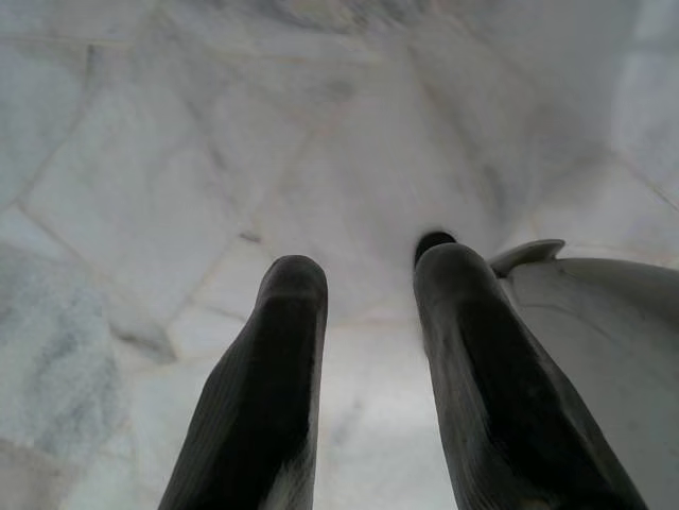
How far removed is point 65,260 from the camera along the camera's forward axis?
69.2 cm

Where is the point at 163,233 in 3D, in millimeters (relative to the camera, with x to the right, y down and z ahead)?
(-278, -32, 672)

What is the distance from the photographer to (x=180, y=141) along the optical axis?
661 mm

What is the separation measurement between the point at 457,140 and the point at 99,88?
557 mm

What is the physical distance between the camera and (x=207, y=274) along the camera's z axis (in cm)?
66.9

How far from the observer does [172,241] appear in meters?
0.67

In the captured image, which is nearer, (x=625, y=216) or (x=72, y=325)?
(x=625, y=216)

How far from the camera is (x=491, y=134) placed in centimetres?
61.9

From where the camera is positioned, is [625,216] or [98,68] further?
[98,68]

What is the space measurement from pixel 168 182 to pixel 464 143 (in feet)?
1.48

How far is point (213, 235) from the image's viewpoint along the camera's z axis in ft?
2.18

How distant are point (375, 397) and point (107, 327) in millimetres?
441

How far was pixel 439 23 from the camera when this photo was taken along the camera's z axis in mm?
620

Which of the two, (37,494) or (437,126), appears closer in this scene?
(437,126)

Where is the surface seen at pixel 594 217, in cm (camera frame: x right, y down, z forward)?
(36.0, -5.2, 61.2)

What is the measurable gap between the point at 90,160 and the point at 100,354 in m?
0.31

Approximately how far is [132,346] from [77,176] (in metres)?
0.28

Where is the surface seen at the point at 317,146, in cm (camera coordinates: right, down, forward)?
(-3.6, -15.9, 64.0)

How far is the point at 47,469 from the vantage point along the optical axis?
720 mm

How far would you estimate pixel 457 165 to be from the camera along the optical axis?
24.56 inches

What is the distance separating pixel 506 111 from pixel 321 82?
27.1cm
